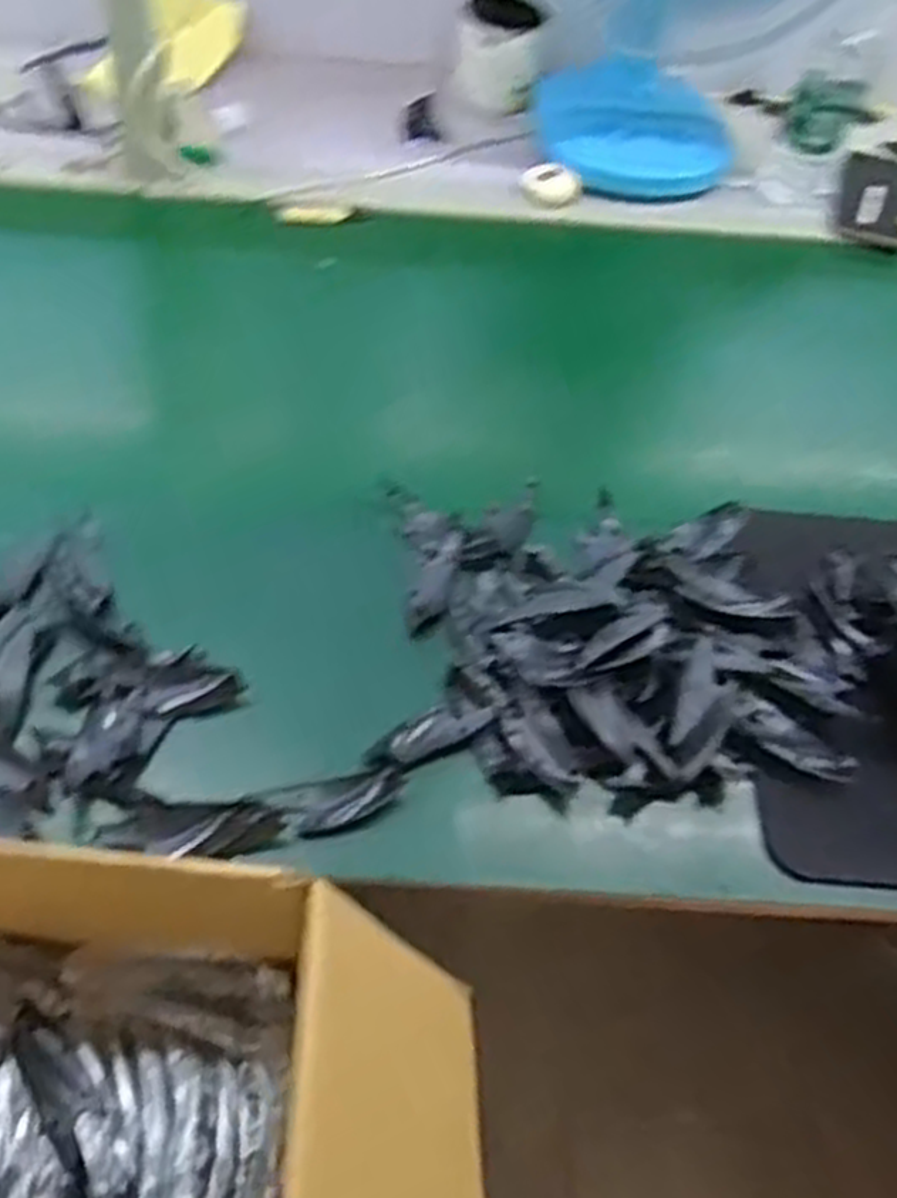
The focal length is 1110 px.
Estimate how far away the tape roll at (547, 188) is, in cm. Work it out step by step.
Edge pixels: (519, 185), (581, 185)
True span ≈ 6.2 cm
Span in the image = 581 - 519 = 62 px
Distance from the camera = focal length × true span / span in the image = 1110 × 6.2 / 62 = 111.0 cm
